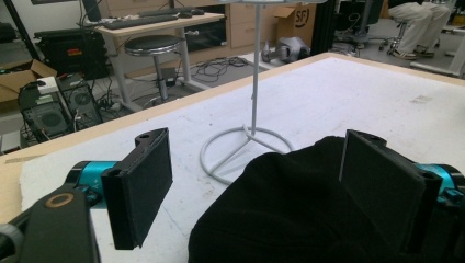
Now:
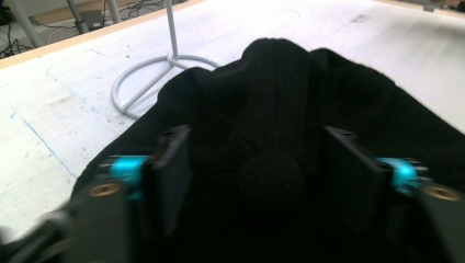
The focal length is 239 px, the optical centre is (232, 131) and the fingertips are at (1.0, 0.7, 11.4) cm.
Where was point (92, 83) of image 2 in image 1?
[185, 146]
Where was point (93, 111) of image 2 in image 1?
[186, 169]
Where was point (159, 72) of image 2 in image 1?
[238, 142]
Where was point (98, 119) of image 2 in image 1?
[190, 177]
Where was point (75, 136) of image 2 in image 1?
[174, 190]
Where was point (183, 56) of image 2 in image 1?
[257, 128]
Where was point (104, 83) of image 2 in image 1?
[194, 147]
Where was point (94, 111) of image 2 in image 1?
[187, 170]
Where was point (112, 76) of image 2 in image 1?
[200, 140]
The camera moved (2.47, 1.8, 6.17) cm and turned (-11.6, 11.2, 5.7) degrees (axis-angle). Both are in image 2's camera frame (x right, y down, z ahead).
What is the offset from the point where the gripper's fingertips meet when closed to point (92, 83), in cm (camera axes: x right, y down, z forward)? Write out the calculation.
Match in image 1: (185, 146)
Lens distortion: small
Corrected for the turn = (185, 146) rotated by (11.6, -11.2, -5.7) degrees = (133, 104)
Shift in x = 133 - 92 = 41 px
Pixels from centre = 133 - 232 = -99 px
Depth = (focal length · move right - pixels from centre · move ahead) / shift = (239 · 2.47 - (-99) · 6.17) / 41 = (590.33 - (-610.83)) / 41 = 1201.16 / 41 = 29.3 cm
Right of the camera = (x - centre x) · depth / focal length = (92 - 232) · 29.3 / 239 = -17.2 cm
Down from the camera = (y - centre y) · depth / focal length = (83 - 131) · 29.3 / 239 = -5.9 cm
Offset = (right, down, depth) - fingertips = (-17.2, -5.9, 29.3) - (1.0, 0.7, 11.4) = (-18.2, -6.6, 17.9) cm
Would the fingertips close on that exact spot? no
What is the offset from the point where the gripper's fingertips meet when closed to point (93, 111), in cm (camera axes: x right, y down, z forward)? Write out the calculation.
Match in image 1: (186, 169)
Lens distortion: small
Corrected for the turn = (186, 169) rotated by (11.6, -11.2, -5.7) degrees = (138, 128)
Shift in x = 138 - 93 = 45 px
Pixels from centre = 138 - 232 = -94 px
Depth = (focal length · move right - pixels from centre · move ahead) / shift = (239 · 2.47 - (-94) · 6.17) / 45 = (590.33 - (-579.98)) / 45 = 1170.31 / 45 = 26.0 cm
Right of the camera ≈ -15.3 cm
Down from the camera ≈ -2.2 cm
Offset = (right, down, depth) - fingertips = (-15.3, -2.2, 26.0) - (1.0, 0.7, 11.4) = (-16.3, -2.9, 14.6) cm
Would the fingertips close on that exact spot? no
